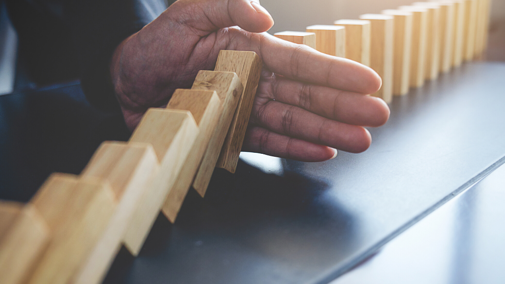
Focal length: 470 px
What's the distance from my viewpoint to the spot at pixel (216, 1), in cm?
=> It's about 33.3 centimeters away.
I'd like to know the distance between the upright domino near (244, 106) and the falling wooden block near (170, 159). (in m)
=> Roughly 0.087 meters in a straight line.
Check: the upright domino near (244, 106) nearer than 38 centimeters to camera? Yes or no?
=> yes
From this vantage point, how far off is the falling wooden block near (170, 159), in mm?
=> 216 millimeters or so.
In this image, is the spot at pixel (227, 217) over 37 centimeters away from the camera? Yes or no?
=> no
